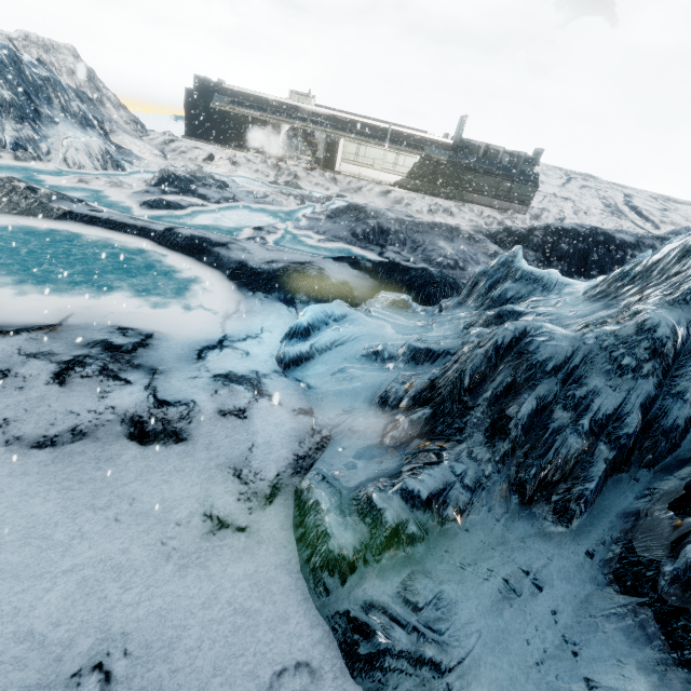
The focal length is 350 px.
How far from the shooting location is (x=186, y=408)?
20.2 ft

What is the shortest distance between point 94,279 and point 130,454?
24.7 feet

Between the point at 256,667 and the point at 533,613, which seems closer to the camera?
the point at 533,613

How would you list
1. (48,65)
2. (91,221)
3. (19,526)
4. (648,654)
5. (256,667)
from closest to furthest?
1. (648,654)
2. (256,667)
3. (19,526)
4. (91,221)
5. (48,65)

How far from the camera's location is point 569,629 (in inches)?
129

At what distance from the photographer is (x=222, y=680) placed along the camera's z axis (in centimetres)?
356

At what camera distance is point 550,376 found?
4340 mm

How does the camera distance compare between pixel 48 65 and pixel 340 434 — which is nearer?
pixel 340 434

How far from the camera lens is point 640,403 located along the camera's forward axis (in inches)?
153

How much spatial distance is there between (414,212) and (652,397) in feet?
86.4

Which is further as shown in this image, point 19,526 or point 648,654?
point 19,526

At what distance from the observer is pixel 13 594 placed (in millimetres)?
3799

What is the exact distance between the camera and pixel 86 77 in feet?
81.9

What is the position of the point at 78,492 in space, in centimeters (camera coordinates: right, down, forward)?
(-372, 205, 481)

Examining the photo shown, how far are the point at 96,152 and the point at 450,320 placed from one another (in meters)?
22.6

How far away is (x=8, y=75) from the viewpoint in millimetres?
19500

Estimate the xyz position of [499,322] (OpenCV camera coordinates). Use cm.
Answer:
(314, -47, 705)

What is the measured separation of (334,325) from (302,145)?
36816mm

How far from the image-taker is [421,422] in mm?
5348

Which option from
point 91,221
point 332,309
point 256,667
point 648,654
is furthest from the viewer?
point 91,221

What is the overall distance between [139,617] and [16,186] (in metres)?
16.4

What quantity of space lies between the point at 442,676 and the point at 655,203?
67.4 metres

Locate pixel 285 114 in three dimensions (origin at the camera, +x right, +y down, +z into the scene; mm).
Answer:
(-6233, -23977, 35938)
